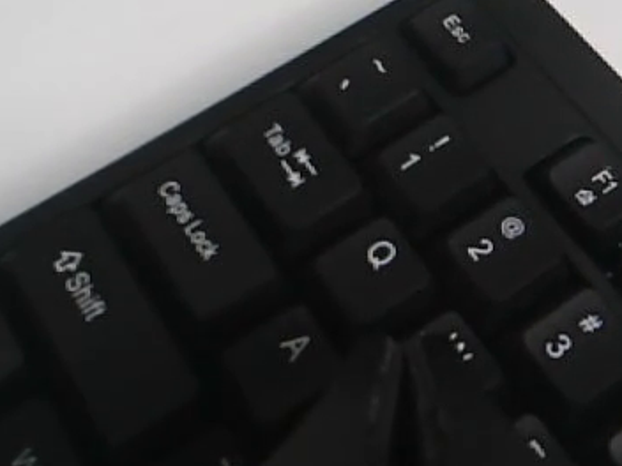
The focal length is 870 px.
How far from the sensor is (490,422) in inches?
3.54

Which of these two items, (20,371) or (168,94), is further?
(168,94)

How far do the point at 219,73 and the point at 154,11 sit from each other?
2.1 centimetres

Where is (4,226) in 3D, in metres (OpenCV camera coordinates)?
(-0.050, -0.001, 0.148)

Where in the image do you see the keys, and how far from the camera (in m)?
[181, 237], 0.140 m

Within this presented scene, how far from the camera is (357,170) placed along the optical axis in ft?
0.471

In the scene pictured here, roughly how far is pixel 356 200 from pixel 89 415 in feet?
0.167

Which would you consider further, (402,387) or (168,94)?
(168,94)

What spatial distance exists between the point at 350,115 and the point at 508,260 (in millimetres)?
36

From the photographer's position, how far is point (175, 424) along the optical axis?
0.129 m

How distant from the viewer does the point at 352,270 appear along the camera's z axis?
5.31 inches

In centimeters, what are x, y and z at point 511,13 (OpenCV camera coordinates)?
(3.6, -4.0, 15.4)

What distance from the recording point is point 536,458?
8.2cm

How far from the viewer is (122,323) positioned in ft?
0.443

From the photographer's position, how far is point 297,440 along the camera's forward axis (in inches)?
3.45

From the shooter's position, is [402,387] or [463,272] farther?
[463,272]

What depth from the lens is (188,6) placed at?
0.181 meters

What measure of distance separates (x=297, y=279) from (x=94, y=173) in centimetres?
4.1
